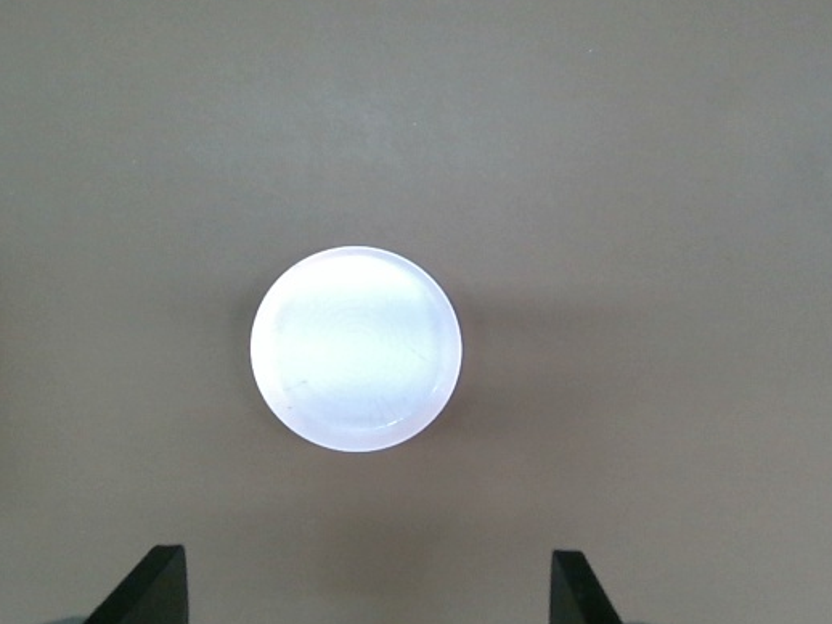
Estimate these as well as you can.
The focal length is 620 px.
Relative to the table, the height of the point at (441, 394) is 1.6 cm.
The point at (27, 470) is 0.0 cm above the table.
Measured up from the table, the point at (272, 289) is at 2.2 cm.
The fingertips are 40.3 cm off the table.
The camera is 55.2 cm above the table.
